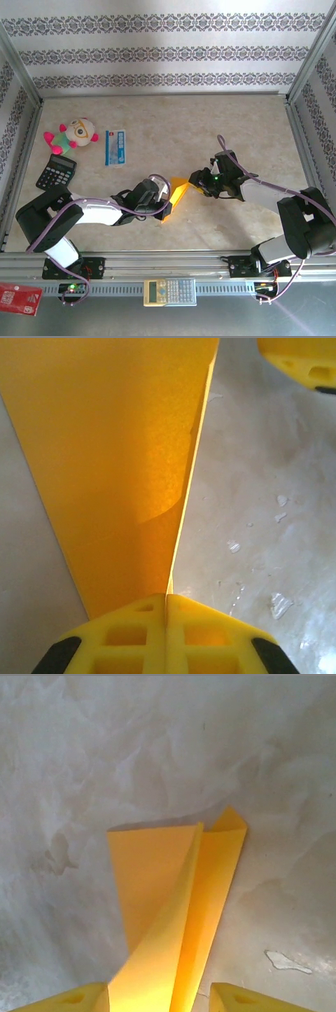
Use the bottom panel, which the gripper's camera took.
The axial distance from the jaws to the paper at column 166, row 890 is 6.3 cm.
